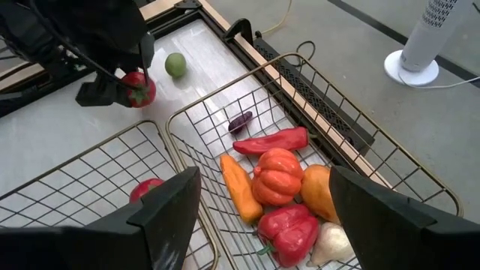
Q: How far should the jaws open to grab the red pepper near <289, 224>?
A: 7.0 centimeters
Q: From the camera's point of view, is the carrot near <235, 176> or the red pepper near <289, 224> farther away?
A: the carrot
